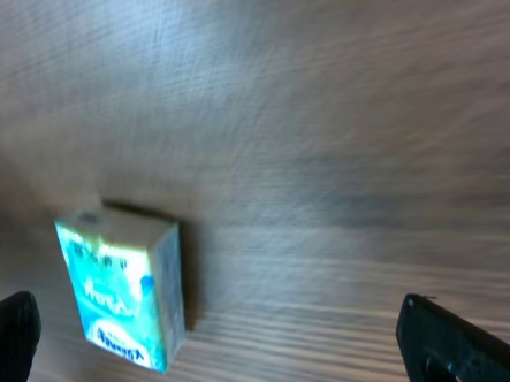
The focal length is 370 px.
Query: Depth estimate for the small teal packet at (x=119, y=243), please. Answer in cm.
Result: 14.9
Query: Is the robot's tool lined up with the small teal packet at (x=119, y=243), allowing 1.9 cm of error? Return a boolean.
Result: False
